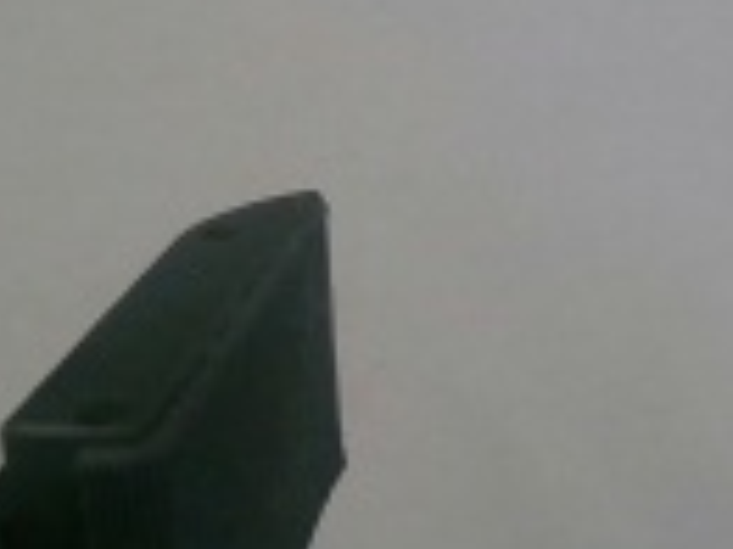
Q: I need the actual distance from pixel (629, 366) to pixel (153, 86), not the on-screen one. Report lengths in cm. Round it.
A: My estimate is 12 cm.
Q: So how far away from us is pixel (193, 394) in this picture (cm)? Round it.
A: It's 7 cm away.
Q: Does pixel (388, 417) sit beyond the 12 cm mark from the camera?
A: Yes.
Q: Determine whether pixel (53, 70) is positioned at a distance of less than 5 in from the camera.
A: No.
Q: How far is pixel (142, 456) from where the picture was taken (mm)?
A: Depth: 68 mm.
